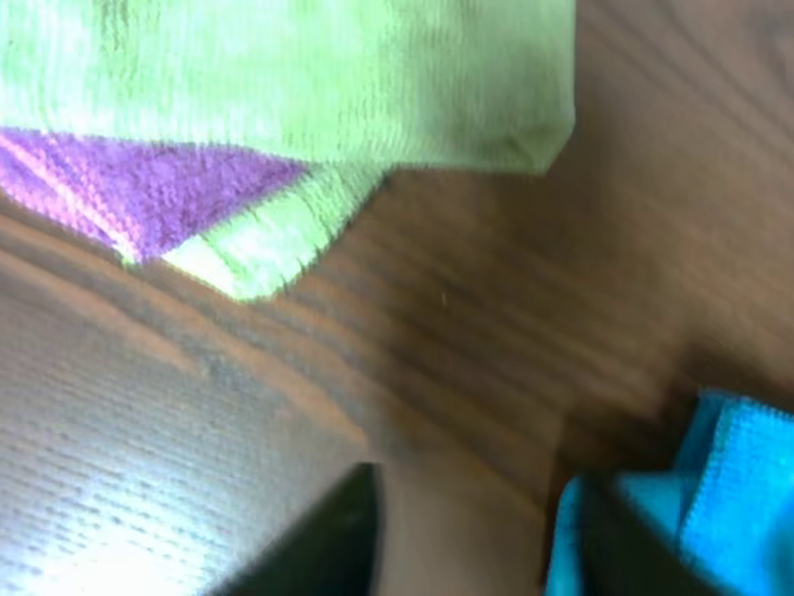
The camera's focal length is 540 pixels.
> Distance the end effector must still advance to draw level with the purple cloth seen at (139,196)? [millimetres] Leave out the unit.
64
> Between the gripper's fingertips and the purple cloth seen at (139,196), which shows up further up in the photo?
the purple cloth seen at (139,196)
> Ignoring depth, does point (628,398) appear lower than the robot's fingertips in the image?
no
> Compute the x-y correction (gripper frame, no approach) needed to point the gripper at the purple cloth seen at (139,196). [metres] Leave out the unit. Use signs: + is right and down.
(-0.085, -0.036)
